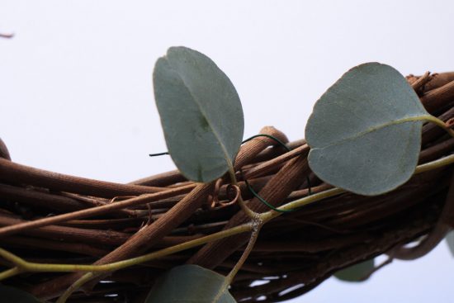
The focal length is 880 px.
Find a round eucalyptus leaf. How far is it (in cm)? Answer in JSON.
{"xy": [197, 113], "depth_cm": 32.9}
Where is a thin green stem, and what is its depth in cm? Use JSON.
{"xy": [246, 251], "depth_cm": 34.4}
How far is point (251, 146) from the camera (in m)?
0.374
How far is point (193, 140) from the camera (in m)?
0.326
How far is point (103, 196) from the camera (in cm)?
35.7
